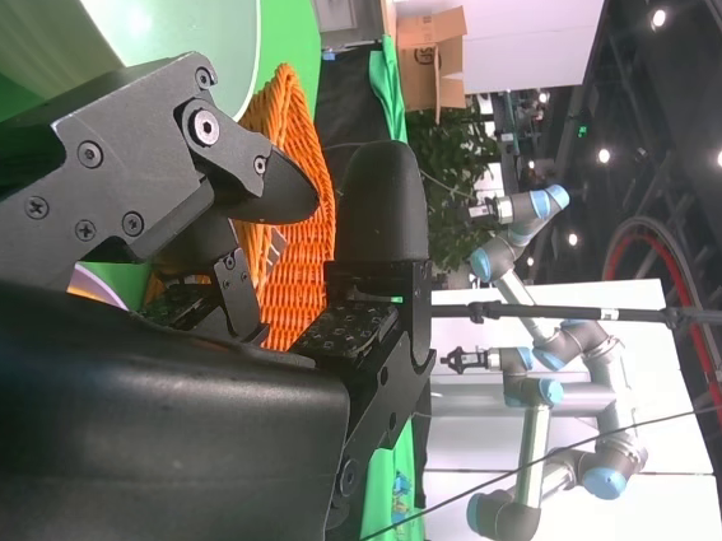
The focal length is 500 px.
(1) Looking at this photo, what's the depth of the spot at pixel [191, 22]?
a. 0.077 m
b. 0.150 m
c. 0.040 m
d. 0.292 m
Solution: d
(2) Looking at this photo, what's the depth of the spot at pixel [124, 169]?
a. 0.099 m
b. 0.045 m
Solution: a
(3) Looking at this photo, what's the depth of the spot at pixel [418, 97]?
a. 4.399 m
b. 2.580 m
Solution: b
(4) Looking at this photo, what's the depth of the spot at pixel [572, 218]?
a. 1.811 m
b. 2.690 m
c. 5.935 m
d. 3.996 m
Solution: c
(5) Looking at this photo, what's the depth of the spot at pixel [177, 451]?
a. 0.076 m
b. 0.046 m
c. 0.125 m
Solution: a
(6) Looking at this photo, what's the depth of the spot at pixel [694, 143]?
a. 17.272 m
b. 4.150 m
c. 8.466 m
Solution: b
